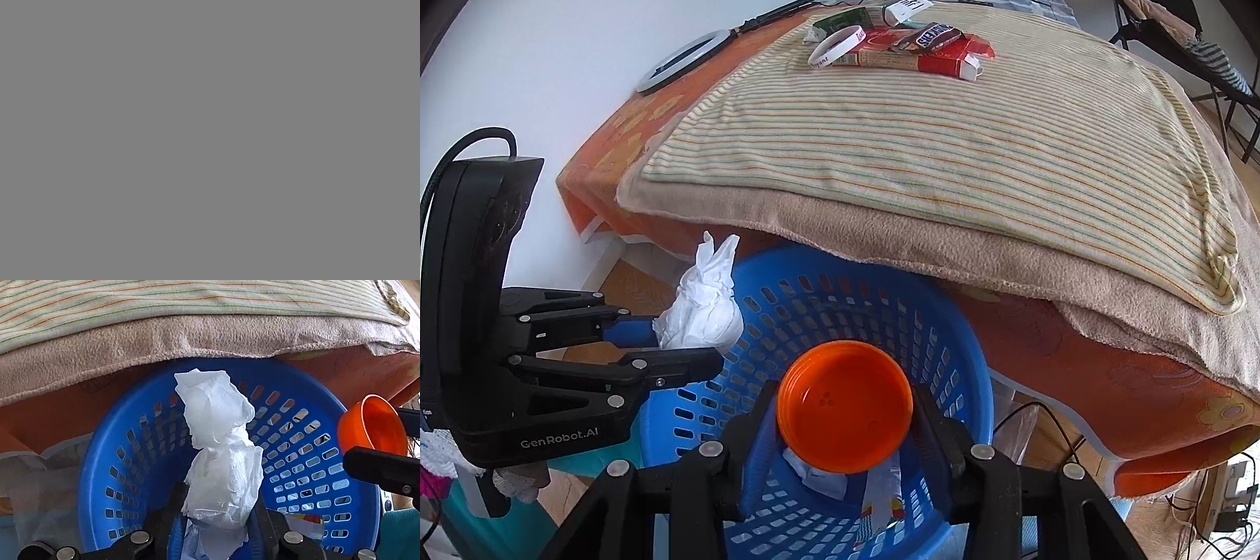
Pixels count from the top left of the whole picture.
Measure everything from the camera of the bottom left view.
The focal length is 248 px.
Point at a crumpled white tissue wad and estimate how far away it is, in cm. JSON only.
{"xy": [222, 468], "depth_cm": 9.6}
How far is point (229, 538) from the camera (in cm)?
10.7
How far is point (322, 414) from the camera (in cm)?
23.0
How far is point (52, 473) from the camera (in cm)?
35.6
